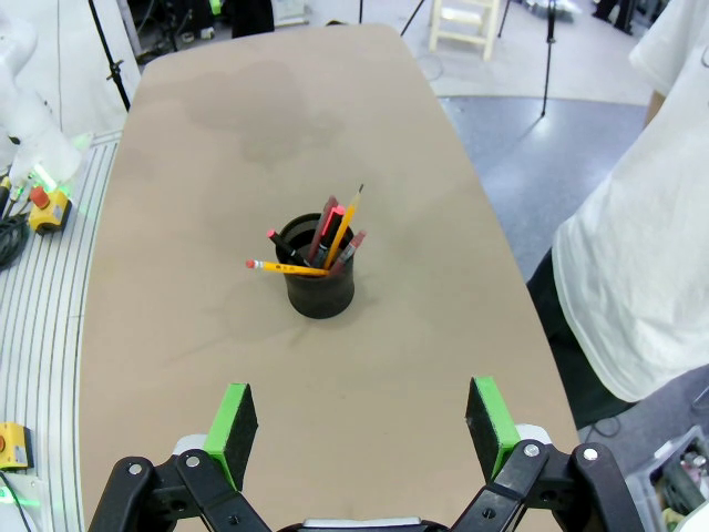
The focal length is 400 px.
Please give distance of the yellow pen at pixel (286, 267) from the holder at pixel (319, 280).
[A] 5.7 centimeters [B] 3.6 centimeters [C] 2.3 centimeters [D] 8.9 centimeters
B
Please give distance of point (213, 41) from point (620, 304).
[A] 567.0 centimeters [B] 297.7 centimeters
B
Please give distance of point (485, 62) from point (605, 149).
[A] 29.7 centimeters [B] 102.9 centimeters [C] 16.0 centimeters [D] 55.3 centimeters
B
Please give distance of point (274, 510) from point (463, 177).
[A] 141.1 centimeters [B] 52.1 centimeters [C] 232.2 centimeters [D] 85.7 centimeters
B
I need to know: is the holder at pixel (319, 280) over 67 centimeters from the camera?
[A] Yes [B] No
B
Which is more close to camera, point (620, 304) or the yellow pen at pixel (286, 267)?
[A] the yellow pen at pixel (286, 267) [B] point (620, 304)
A
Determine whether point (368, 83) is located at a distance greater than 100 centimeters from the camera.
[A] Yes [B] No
B
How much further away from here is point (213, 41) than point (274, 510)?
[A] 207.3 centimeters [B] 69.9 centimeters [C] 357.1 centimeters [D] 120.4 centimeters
A
